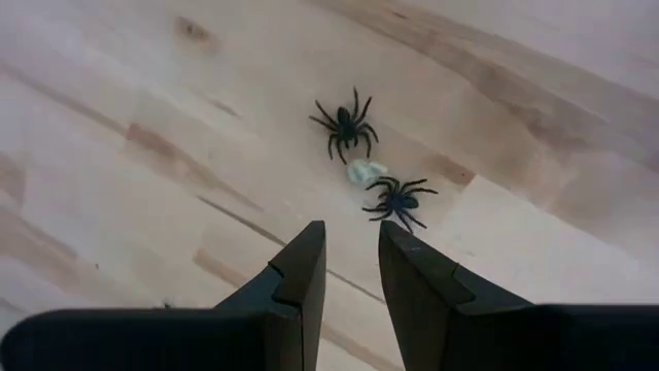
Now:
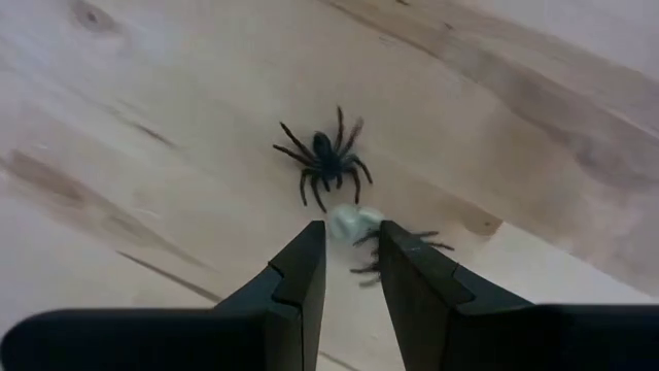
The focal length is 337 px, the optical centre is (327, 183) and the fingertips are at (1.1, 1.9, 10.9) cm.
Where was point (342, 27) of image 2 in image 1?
[359, 33]
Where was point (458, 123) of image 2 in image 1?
[441, 100]
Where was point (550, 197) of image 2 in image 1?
[508, 155]
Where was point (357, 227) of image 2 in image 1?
[368, 174]
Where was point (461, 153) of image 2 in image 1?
[443, 121]
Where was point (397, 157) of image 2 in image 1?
[397, 123]
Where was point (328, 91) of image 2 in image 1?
[349, 78]
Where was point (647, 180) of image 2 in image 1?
[582, 143]
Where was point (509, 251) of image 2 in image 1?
[481, 199]
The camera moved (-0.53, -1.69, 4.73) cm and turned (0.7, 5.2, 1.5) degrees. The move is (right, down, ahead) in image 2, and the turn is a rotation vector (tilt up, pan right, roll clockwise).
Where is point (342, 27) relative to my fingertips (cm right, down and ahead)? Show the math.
Same point in image 1: (359, 33)
Lens distortion: small, but there's too little parallax to triangulate reliably
Depth by eye ≈ 10.3 cm
Right of the camera = (x - centre x) × depth / focal length = (342 - 327) × 10.3 / 337 = 0.5 cm
Down from the camera = (y - centre y) × depth / focal length = (27 - 183) × 10.3 / 337 = -4.8 cm
From the fingertips = (right, down, depth) - fingertips = (0.5, -4.8, 10.3) - (1.1, 1.9, 10.9) = (-0.6, -6.7, -0.6) cm
Is that point where the fingertips would close? no
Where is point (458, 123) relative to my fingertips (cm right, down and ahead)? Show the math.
Same point in image 1: (441, 100)
Lens distortion: small
Without the rotation = (441, 100) rotated by (-0.7, -5.2, -1.5) degrees = (405, 104)
Disparity in x = 405 - 458 = -53 px
Pixels from centre = 405 - 327 = 78 px
Depth = (focal length × move right - pixels from centre × move ahead) / disparity = (337 × (-0.53) - 78 × 4.73) / (-53) = (-178.61 - 368.94) / (-53) = -547.55 / (-53) = 10.3 cm
Right of the camera = (x - centre x) × depth / focal length = (458 - 327) × 10.3 / 337 = 4.0 cm
Down from the camera = (y - centre y) × depth / focal length = (123 - 183) × 10.3 / 337 = -1.8 cm
From the fingertips = (right, down, depth) - fingertips = (4.0, -1.8, 10.3) - (1.1, 1.9, 10.9) = (2.9, -3.7, -0.6) cm
Is that point where the fingertips would close? no
